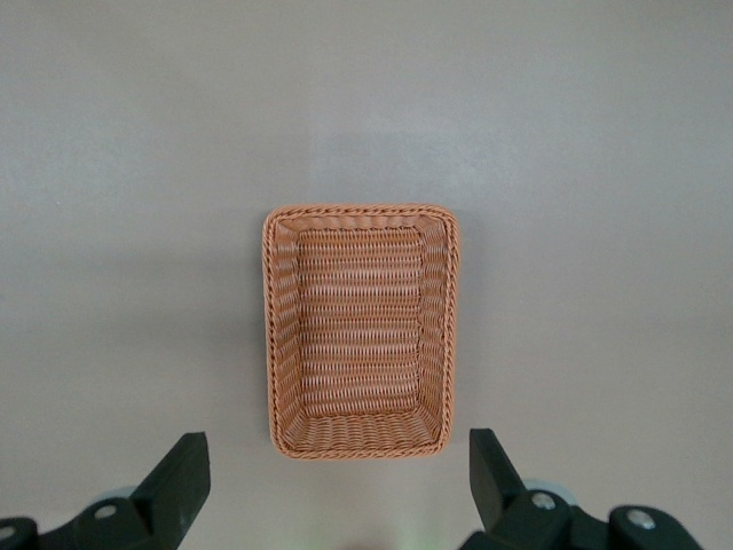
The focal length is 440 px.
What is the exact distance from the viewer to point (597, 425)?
667 mm

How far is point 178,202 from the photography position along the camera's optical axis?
0.596 meters

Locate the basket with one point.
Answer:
(361, 332)

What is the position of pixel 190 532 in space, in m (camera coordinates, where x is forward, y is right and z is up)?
(0.677, -0.275, -0.394)

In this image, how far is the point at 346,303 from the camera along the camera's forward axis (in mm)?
618

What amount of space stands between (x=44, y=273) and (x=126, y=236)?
128 mm

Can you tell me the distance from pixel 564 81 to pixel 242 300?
1.727 feet

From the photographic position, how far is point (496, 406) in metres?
0.658

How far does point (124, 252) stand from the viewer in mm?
605

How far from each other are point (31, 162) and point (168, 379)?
1.130 ft

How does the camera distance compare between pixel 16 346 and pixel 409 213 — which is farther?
pixel 16 346

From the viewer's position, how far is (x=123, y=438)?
0.649 meters

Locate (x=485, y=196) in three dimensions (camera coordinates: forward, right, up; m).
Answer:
(0.606, 0.159, 0.110)

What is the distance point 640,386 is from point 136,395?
0.745 meters

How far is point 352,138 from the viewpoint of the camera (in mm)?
588

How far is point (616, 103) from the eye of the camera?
1.934 ft

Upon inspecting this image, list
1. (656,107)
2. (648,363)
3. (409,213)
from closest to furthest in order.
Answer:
(409,213), (656,107), (648,363)

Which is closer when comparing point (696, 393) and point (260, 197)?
point (260, 197)
